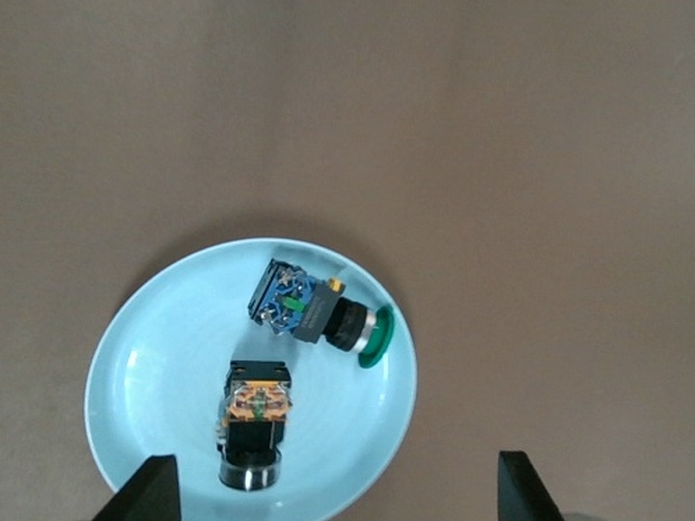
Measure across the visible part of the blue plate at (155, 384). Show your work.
Real size ~ 18.6 cm
Edges: (127, 303), (379, 474)
Size in pixels = sqrt((379 - 127)**2 + (474 - 303)**2) = 305 px
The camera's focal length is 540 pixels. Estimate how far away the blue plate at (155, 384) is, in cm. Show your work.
Depth = focal length * real size / size in pixels = 540 * 18.6 / 305 = 32.9 cm
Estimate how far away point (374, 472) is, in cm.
34.5
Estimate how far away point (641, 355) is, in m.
0.417
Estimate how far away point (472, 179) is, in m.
0.345
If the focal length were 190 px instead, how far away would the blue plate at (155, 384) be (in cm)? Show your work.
Depth = focal length * real size / size in pixels = 190 * 18.6 / 305 = 11.6 cm
